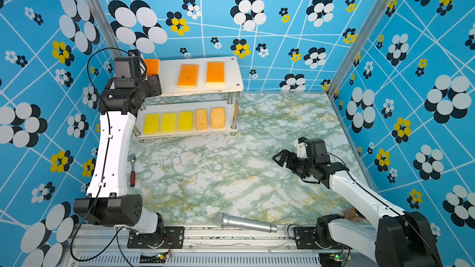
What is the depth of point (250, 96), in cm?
121.2
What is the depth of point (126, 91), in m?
0.473
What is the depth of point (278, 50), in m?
1.061
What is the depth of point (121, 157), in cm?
43.5
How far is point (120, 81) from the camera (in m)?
0.507
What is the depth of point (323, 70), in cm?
114.8
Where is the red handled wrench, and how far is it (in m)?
(132, 173), 0.905 m
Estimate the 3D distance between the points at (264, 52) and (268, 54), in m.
0.024
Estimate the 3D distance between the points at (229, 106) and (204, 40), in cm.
36.1
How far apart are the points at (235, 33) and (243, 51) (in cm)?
11.1
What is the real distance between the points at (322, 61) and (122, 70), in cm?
100.7
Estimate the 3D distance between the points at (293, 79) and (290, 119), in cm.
25.5
